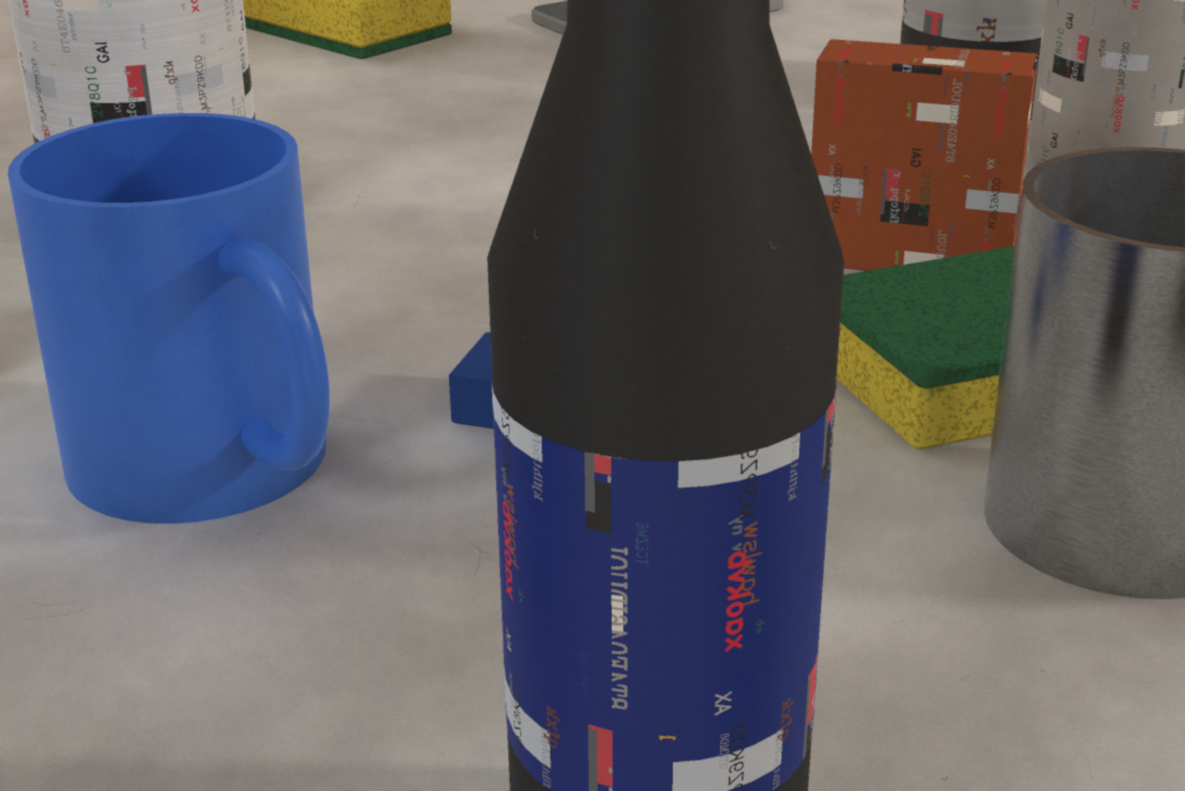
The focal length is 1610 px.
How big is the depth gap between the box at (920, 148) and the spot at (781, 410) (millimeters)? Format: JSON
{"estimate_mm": 325}
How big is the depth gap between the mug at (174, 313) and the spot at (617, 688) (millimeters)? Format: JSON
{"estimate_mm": 149}
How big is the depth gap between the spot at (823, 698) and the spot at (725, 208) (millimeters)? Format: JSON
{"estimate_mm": 141}
